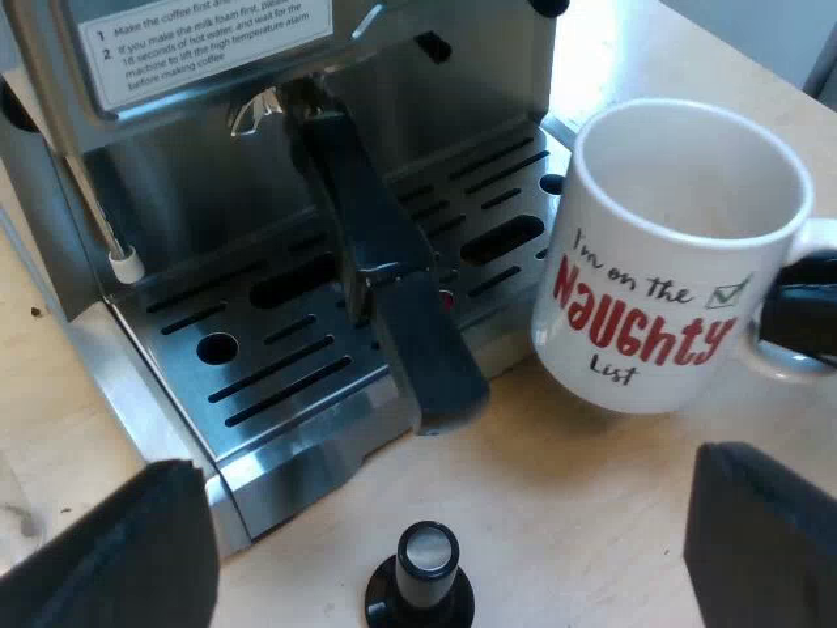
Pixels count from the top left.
If the photo were cut vertically halfway between the white mug and the handle, would the white mug be on the right or left piece?
left
Spin the picture a full turn in its own plane. Which side of the tamper is the white mug on then, right or left?
right
To reach the tamper starting at the handle, which would be the wrong way to move in the image, right or left?
right
